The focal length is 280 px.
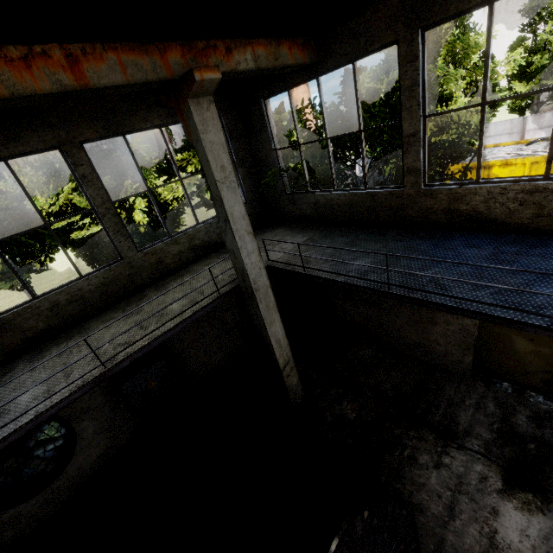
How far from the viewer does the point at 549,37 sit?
18.0 meters

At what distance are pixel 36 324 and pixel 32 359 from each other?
0.75m

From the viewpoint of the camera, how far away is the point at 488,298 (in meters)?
3.80

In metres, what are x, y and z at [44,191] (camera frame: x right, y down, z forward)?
(-8.40, -3.08, 10.02)

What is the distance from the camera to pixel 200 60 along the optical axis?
429cm

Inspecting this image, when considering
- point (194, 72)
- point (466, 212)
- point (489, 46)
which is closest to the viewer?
point (194, 72)

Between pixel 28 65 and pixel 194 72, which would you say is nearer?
pixel 28 65

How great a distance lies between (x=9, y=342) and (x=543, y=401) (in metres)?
11.6

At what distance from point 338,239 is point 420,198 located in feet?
6.46

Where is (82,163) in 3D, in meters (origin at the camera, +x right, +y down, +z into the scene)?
(-4.15, -2.41, 5.91)

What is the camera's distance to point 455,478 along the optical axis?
546 centimetres

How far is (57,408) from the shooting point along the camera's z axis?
433 cm

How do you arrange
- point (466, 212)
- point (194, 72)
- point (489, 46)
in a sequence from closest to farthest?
point (194, 72) < point (489, 46) < point (466, 212)

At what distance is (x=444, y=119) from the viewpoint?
33.4 ft

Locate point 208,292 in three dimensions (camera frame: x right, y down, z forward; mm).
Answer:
(-1511, 356, 6160)

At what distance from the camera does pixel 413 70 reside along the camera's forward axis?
490cm

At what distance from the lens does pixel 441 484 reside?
5.43m

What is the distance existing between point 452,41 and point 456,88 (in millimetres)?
1569

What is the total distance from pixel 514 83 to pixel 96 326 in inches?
1120

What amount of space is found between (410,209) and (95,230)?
33.7 feet

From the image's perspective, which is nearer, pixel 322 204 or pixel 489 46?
pixel 489 46

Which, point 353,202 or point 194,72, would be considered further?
point 353,202

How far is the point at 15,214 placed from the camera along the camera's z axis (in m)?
10.7
